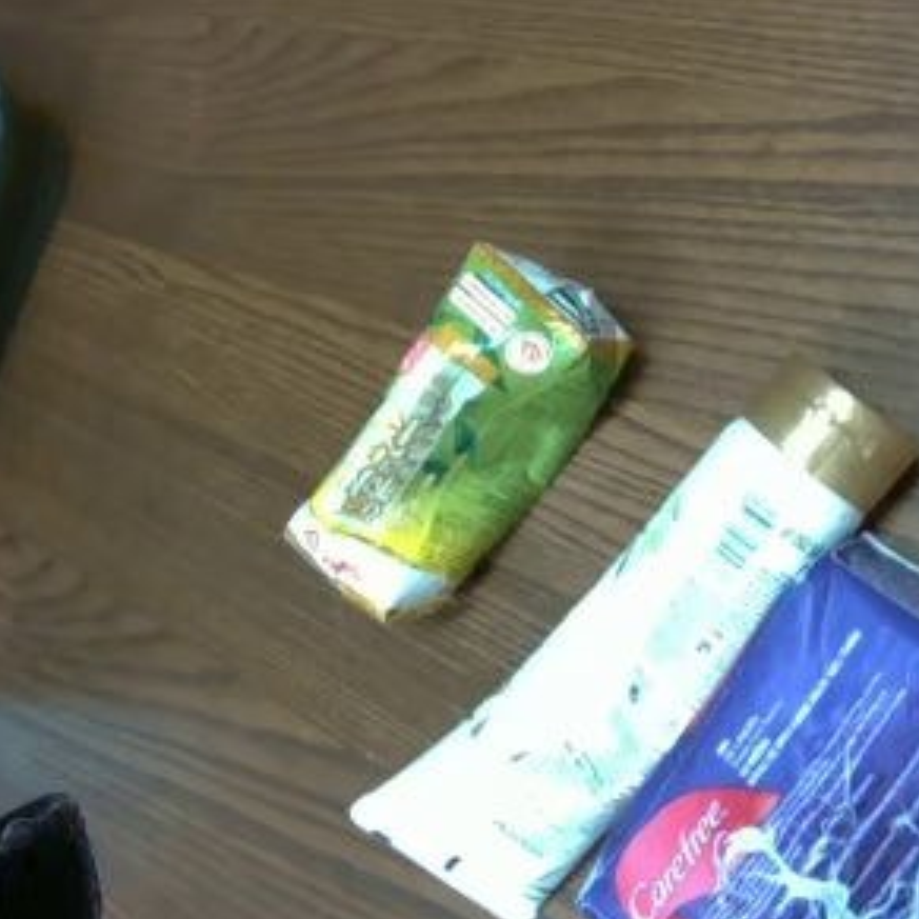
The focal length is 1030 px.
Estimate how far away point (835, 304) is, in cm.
34.0
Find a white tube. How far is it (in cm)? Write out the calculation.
Pixel: (500, 803)
Edges: (433, 873), (836, 387)
Size in the image = √((836 − 433)² + (873 − 387)²) = 631 px
True size ≈ 20.3 cm
Distance = focal length × true size / size in the image = 1030 × 20.3 / 631 = 33.1 cm
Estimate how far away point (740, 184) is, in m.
0.365
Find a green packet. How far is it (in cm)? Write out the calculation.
Pixel: (450, 465)
Edges: (355, 597), (569, 281)
Size in the image = √((569 − 355)² + (597 − 281)²) = 382 px
True size ≈ 13.1 cm
Distance = focal length × true size / size in the image = 1030 × 13.1 / 382 = 35.3 cm
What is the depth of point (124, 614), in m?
0.480
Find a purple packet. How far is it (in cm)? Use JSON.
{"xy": [835, 882], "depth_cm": 25.2}
